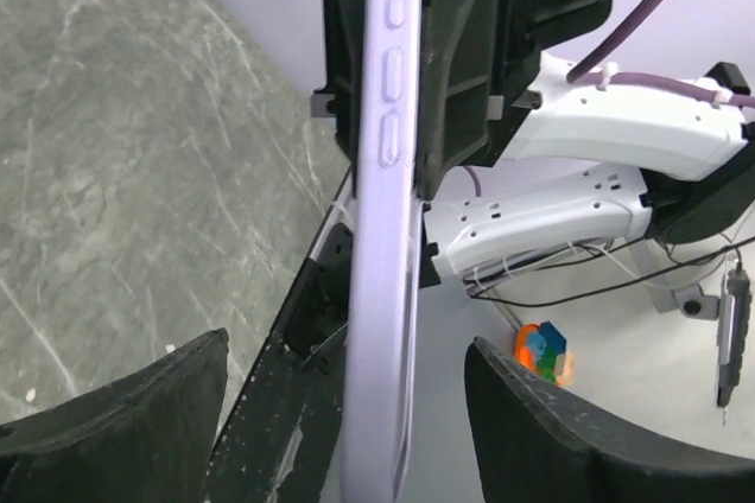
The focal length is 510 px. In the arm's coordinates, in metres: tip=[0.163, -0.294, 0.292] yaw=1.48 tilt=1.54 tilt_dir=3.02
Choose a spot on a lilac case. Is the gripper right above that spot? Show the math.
Lilac case: at (387, 237)
Spot straight below the gripper: (20, 497)
Gap right in the picture ≈ -0.026 m (as if seen from straight overhead; perspective puts the point's pixel right of the landing spot)
Gap up in the picture ≈ 0.001 m
Picture right, in the arm's axes = (cos(yaw), sin(yaw)) = (cos(1.48), sin(1.48)) = (0.091, 0.996)
Picture up, in the arm's axes = (-sin(yaw), cos(yaw)) = (-0.996, 0.091)
Move = gap right × picture right + gap up × picture up = -0.026 × (0.091, 0.996) + 0.001 × (-0.996, 0.091) = (-0.003, -0.026) m
New position = tip + move = (0.163, -0.294) + (-0.003, -0.026) = (0.160, -0.320) m
Length of the move = √((-0.003)² + (-0.026)²) = 0.026 m
Lined up (within 0.02 m)? 0.026 ≥ 0.02, so no
